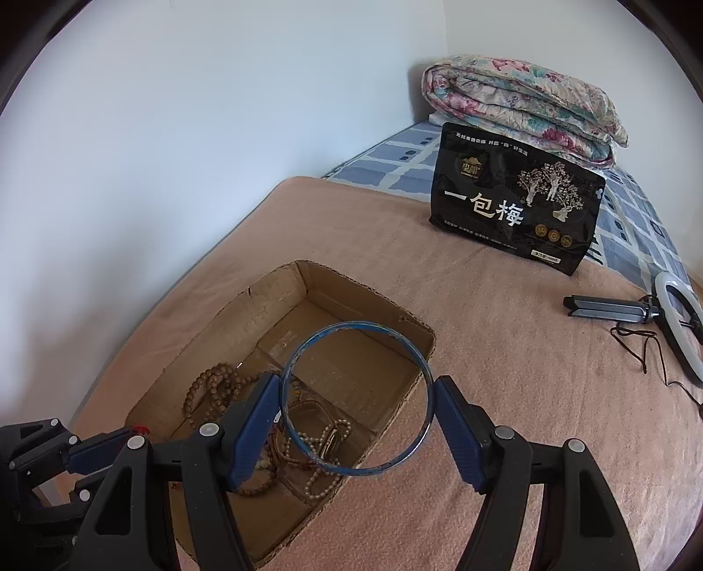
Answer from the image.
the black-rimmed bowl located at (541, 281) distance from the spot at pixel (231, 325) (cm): Not in frame
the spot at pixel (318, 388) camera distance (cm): 23.7
